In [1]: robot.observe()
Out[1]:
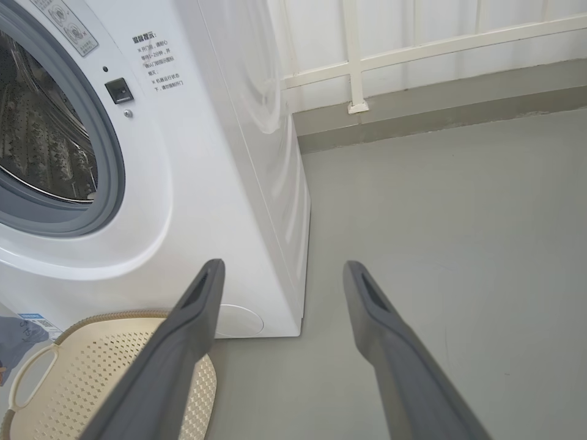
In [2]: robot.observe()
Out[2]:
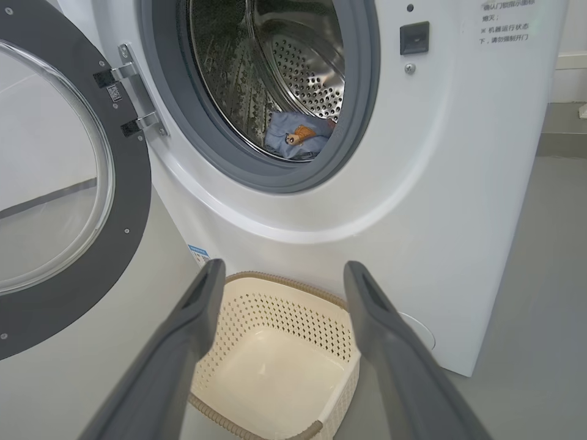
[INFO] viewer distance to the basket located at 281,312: 0.54 m
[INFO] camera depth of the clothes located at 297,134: 0.45 m
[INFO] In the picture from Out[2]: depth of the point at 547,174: 0.79 m
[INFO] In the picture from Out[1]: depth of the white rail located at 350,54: 0.90 m
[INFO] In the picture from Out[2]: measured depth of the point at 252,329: 0.57 m
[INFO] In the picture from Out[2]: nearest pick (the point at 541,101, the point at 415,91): The point at 541,101
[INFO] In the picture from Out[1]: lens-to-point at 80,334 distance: 0.49 m
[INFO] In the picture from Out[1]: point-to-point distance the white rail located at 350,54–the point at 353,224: 0.54 m
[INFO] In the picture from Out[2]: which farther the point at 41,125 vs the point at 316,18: The point at 316,18
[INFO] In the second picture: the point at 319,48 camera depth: 0.58 m
